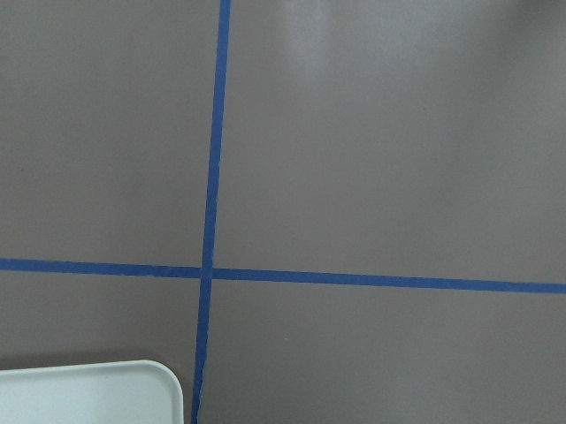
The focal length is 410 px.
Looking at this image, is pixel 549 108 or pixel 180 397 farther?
pixel 549 108

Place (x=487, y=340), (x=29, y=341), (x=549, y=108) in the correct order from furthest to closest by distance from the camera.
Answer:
(x=549, y=108), (x=487, y=340), (x=29, y=341)

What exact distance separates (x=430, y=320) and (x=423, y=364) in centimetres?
4.2

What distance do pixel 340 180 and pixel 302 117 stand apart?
2.80 inches

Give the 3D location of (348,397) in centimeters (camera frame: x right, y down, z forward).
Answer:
(6.0, 16.9, 38.1)

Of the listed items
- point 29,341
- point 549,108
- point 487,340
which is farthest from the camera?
point 549,108

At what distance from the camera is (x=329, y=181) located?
395mm

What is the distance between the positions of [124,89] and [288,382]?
307mm

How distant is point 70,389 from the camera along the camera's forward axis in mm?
347

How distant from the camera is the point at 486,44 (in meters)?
0.432

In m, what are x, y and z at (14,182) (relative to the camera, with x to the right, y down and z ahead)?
(-0.233, -0.028, 0.355)

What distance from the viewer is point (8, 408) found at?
0.338 m

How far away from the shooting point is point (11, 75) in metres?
0.362

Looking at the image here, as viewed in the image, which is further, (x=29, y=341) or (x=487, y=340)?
(x=487, y=340)

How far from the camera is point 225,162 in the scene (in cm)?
38.3

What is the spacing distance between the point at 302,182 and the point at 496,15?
0.281m

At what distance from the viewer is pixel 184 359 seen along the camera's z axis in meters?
0.363

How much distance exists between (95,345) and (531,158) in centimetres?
45.9

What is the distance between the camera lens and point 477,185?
0.417 metres

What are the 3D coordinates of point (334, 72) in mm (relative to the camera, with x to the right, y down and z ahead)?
(50, -140, 405)

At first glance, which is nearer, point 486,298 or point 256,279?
point 256,279

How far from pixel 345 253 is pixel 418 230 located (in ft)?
0.256

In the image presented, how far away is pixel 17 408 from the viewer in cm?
33.9
